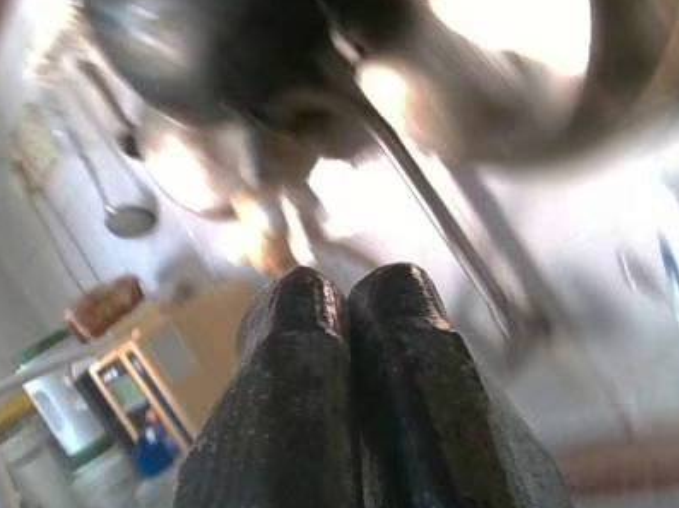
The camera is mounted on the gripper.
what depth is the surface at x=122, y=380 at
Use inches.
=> The surface at x=122, y=380 sits about 28.9 inches away.
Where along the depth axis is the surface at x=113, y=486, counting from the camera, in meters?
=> 0.912 meters.
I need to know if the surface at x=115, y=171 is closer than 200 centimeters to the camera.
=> Yep.
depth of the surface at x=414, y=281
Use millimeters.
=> The depth is 95 millimeters.
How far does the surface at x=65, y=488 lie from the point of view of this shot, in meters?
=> Depth: 0.945 meters.
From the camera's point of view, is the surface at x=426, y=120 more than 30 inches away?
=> Nope.
